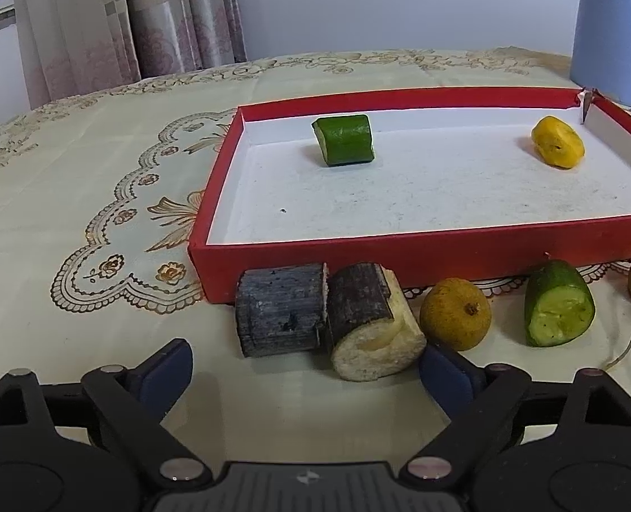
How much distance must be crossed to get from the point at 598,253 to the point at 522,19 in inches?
43.87

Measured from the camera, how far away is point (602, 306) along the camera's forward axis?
167mm

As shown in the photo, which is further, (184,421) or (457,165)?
(457,165)

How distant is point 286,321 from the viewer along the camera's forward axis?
0.498 ft

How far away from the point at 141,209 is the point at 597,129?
38.0 centimetres

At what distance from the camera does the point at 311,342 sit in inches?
6.17

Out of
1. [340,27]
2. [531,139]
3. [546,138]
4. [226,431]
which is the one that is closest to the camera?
[226,431]

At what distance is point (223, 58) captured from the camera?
1059mm

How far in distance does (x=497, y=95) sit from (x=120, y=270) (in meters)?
0.315

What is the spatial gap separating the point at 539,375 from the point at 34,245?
1.030 feet

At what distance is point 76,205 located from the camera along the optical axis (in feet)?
0.953

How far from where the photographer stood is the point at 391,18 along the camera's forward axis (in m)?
1.066

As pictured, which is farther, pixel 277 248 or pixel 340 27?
pixel 340 27

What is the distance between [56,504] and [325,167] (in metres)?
0.263

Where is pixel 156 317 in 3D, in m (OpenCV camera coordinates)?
(-0.076, 0.030, 0.193)

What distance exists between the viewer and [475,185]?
0.837 feet

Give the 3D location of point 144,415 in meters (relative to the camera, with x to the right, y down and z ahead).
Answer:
(-0.034, 0.033, 0.077)

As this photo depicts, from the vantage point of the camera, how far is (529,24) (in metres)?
0.957

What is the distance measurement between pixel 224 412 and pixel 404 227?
0.135 metres

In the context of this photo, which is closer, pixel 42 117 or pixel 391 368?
pixel 391 368

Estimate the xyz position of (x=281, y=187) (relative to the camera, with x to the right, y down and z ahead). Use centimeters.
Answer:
(-2.2, -4.5, 27.2)

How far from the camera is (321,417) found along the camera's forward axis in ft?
0.479

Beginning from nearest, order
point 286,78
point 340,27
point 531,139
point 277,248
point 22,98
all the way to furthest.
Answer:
point 277,248 → point 531,139 → point 286,78 → point 22,98 → point 340,27
